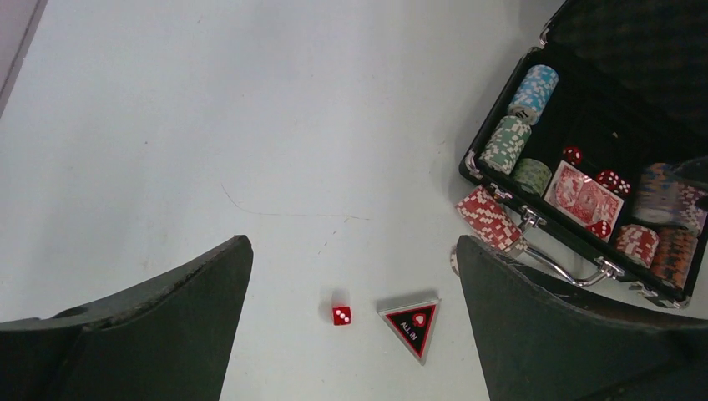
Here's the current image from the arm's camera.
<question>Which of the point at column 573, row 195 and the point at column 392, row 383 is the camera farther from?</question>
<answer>The point at column 573, row 195</answer>
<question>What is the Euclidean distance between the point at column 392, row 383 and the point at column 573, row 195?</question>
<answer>29.5 centimetres</answer>
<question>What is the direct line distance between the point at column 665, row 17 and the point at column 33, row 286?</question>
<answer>70.1 centimetres</answer>
